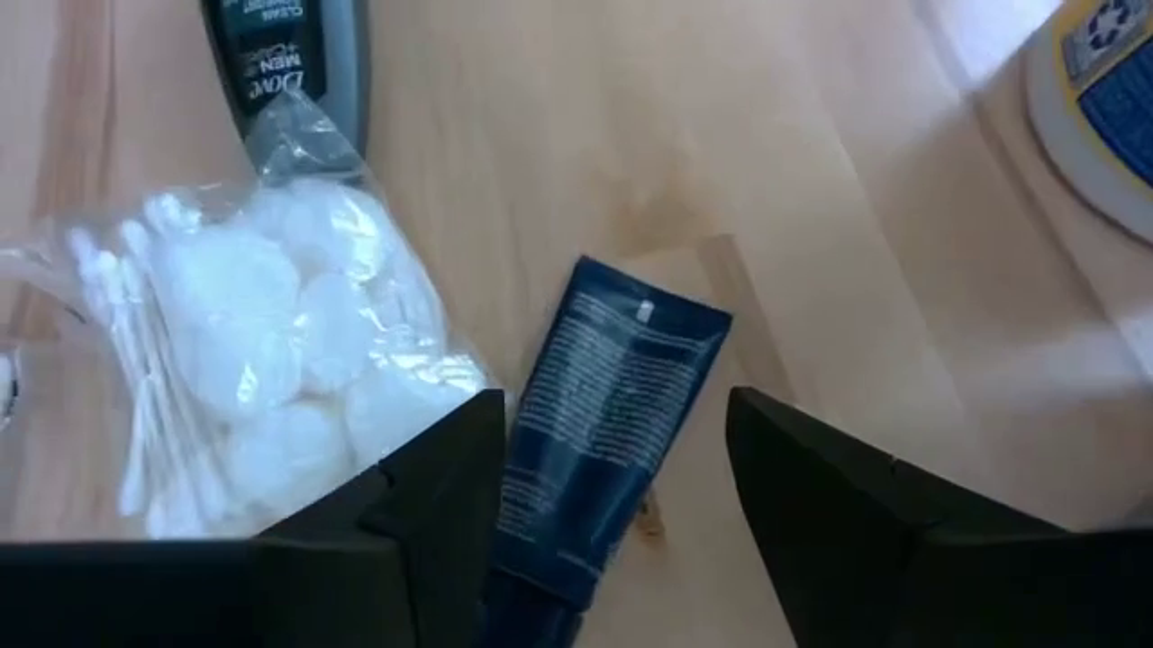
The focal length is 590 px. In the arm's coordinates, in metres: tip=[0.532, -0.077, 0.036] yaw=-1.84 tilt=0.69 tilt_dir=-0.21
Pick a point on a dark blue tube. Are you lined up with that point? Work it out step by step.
Dark blue tube: at (606, 423)
Where the gripper would land if lowered vertically: (624, 441)
Offset right in the picture ≈ -0.004 m
Offset up in the picture ≈ 0.004 m
Picture right, in the arm's axes = (cos(yaw), sin(yaw)) = (cos(-1.84), sin(-1.84)) = (-0.266, -0.964)
Picture up, in the arm's axes = (-sin(yaw), cos(yaw)) = (0.964, -0.266)
Move = offset right · picture right + offset up · picture up = -0.004 · (-0.266, -0.964) + 0.004 · (0.964, -0.266) = (0.005, 0.003) m
Goal = tip + move = (0.532, -0.077) + (0.005, 0.003) = (0.537, -0.074) m
Length of the move = √(0.005² + 0.003²) = 0.006 m
Lined up (within 0.02 m)? 0.006 < 0.02, so yes
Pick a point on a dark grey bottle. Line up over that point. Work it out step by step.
Dark grey bottle: at (290, 65)
Where the gripper would land if lowered vertically: (624, 441)
Offset right in the picture ≈ -0.084 m
Offset up in the picture ≈ 0.094 m
Picture right, in the arm's axes = (cos(yaw), sin(yaw)) = (cos(-1.84), sin(-1.84)) = (-0.266, -0.964)
Picture up, in the arm's axes = (-sin(yaw), cos(yaw)) = (0.964, -0.266)
Move = offset right · picture right + offset up · picture up = -0.084 · (-0.266, -0.964) + 0.094 · (0.964, -0.266) = (0.113, 0.056) m
Goal = tip + move = (0.532, -0.077) + (0.113, 0.056) = (0.645, -0.021) m
Length of the move = √(0.113² + 0.056²) = 0.126 m
Already lined up (within 0.02 m)? 0.126 ≥ 0.02, so no
